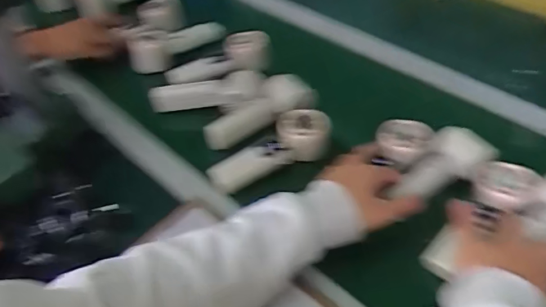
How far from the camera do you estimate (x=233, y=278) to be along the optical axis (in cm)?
40.0

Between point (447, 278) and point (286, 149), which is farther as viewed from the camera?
point (286, 149)

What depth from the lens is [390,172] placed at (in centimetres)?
51.9

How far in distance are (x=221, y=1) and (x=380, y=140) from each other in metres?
0.61

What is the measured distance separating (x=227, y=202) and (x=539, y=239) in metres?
0.36

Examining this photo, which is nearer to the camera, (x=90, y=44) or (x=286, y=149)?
(x=286, y=149)

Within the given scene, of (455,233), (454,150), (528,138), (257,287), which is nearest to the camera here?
(257,287)

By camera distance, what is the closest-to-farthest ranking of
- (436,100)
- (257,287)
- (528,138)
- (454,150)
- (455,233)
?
1. (257,287)
2. (455,233)
3. (454,150)
4. (528,138)
5. (436,100)

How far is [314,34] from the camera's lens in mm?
832

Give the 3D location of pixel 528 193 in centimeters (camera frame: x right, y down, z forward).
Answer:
(30.0, 4.7, 49.2)

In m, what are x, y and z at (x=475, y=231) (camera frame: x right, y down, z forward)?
(0.231, 0.089, 0.475)

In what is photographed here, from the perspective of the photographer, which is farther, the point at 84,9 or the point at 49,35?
the point at 84,9

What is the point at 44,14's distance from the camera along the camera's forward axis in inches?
35.70

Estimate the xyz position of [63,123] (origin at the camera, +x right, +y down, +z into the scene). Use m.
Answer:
(-0.303, -0.044, 0.605)

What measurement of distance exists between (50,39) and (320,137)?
55.2 cm

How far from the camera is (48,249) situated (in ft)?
1.62

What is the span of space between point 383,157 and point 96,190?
38.4 centimetres

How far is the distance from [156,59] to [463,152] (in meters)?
0.53

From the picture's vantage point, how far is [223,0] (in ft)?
3.22

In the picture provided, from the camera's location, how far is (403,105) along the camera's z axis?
71.2 centimetres

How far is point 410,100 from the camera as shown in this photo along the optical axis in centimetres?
71.4

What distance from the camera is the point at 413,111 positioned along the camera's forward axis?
2.307 ft

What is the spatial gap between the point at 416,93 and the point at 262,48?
27.6 centimetres
